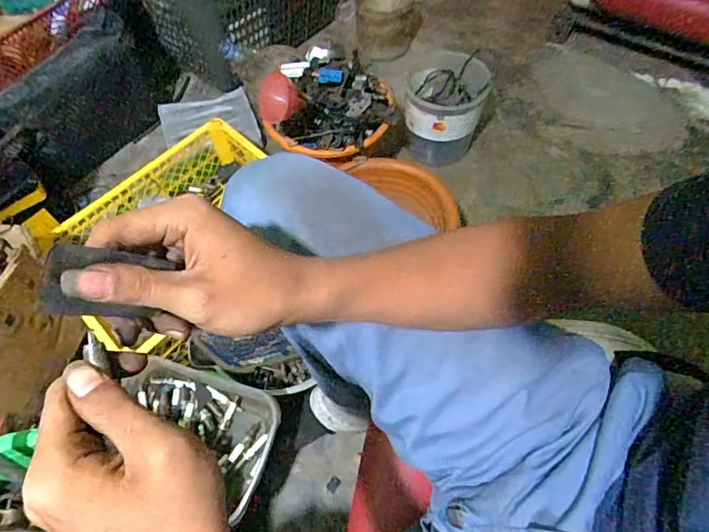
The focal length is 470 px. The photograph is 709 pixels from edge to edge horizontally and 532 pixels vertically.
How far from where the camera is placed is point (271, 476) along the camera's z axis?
0.716 m

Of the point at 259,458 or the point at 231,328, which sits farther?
the point at 259,458

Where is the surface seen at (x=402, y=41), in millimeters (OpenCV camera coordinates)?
(120, -564, 1184)

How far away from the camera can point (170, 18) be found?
98.8 centimetres

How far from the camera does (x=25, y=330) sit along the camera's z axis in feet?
2.224

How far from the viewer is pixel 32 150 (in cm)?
88.0

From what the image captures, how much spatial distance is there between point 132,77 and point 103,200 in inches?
13.42

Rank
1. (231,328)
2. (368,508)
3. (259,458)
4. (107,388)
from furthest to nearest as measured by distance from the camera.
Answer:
(259,458)
(368,508)
(231,328)
(107,388)

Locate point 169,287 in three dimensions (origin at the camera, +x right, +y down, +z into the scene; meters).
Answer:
(-0.098, 0.011, 0.244)

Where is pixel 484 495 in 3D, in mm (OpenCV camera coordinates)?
(112, 198, 409)

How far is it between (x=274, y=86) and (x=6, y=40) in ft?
1.731

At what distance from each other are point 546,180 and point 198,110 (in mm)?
802

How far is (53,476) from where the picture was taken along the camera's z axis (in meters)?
0.197

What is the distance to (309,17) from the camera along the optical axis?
3.750ft

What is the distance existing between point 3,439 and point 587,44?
1351mm

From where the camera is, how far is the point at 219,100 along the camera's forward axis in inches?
43.17

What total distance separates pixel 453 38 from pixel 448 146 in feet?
1.714

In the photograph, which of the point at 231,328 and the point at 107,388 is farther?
the point at 231,328

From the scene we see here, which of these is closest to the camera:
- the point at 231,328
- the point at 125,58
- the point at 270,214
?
the point at 231,328

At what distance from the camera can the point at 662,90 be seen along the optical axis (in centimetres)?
113.6

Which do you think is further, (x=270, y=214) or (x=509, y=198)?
(x=509, y=198)

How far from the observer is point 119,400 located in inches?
8.51

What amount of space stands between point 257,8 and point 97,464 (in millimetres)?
1070
